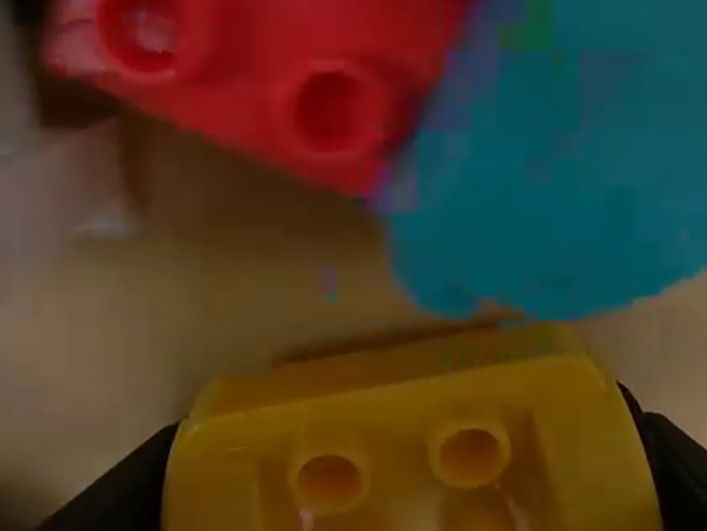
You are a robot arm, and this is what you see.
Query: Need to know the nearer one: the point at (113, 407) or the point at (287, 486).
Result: point at (287, 486)
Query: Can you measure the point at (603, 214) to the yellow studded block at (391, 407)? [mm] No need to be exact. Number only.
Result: 34
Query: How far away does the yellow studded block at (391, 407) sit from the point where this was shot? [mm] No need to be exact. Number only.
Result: 79
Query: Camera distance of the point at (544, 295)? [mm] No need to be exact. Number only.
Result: 65
